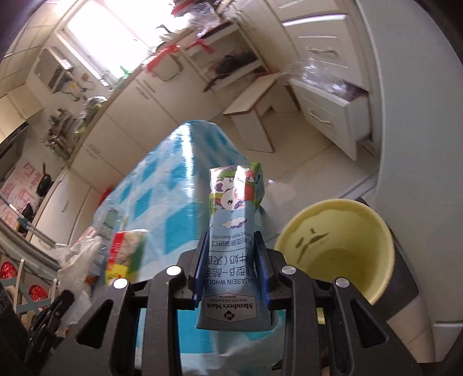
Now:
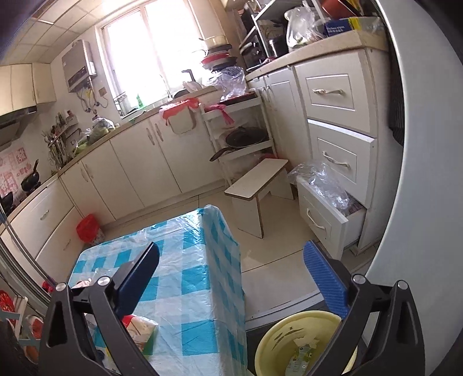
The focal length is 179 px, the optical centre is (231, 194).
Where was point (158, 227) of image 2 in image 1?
[154, 151]
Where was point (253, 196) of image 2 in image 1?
[251, 109]
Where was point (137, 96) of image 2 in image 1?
[121, 66]
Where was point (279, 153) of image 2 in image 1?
[271, 69]
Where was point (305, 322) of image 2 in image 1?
[326, 219]
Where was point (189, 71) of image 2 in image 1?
[163, 26]
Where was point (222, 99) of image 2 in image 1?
[199, 35]
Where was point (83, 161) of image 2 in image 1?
[86, 142]
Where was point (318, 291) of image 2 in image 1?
[340, 195]
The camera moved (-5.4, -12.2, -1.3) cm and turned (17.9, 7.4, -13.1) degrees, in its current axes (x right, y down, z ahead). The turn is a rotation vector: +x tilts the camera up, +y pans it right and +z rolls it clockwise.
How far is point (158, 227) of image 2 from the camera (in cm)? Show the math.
Same point in image 1: (154, 151)
Lens distortion: too large to triangulate
Depth ≈ 45.8 cm
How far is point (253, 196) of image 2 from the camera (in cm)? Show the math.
Same point in image 1: (251, 109)
Lens distortion: too large to triangulate
Depth ≈ 77.1 cm
